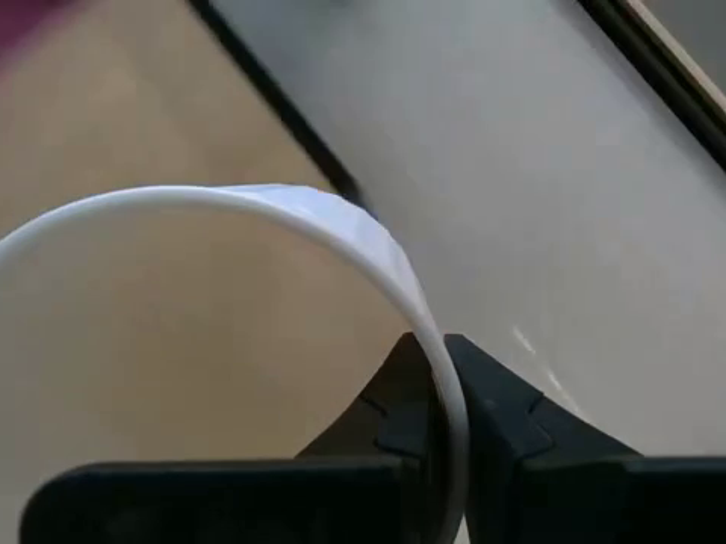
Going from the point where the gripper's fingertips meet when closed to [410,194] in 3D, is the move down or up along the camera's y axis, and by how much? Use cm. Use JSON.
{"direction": "up", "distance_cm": 8.3}

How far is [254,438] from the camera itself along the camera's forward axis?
0.129 meters

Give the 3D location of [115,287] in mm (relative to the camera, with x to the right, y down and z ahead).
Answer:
(-53, 3, 110)

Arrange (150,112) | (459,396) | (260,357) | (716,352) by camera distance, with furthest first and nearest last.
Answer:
(150,112) > (716,352) > (260,357) > (459,396)

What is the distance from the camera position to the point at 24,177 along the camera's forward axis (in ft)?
1.474

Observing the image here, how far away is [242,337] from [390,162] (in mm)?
311

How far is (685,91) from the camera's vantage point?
39.8 cm

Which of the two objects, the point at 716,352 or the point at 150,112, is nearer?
the point at 716,352

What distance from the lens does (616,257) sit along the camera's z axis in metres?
0.391

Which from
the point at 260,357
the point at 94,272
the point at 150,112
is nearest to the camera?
the point at 94,272

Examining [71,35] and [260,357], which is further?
[71,35]

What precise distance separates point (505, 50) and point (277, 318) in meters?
0.387

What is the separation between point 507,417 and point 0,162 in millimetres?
527

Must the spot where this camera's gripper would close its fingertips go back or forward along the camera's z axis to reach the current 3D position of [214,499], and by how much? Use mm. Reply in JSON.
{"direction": "back", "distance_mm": 73}

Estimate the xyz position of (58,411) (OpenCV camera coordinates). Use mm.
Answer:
(-67, 31, 113)

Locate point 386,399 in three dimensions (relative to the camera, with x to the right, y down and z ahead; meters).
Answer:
(0.004, 0.019, 0.073)

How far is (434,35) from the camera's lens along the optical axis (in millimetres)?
422

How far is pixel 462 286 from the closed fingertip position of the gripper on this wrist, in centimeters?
28.8

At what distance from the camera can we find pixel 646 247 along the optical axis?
0.389 metres

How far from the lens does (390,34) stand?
42.5 cm

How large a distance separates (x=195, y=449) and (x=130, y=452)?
0.57 inches

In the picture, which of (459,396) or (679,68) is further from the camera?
(679,68)

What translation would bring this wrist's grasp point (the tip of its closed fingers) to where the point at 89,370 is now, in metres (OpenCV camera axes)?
(-0.080, 0.004, 0.007)

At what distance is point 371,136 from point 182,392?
0.329m

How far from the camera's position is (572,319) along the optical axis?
0.380m

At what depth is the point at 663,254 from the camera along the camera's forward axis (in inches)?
15.23

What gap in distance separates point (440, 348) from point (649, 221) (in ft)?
1.281
